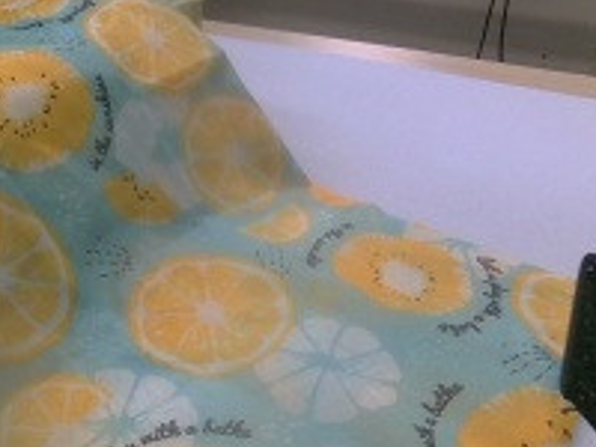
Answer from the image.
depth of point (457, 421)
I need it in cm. approximately 18.3 centimetres
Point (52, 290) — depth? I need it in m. approximately 0.200 metres
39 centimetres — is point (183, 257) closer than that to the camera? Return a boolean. true
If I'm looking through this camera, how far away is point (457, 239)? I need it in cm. approximately 26.0 centimetres
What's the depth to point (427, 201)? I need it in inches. approximately 11.5 inches
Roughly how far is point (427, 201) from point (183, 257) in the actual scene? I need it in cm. approximately 11.5 centimetres
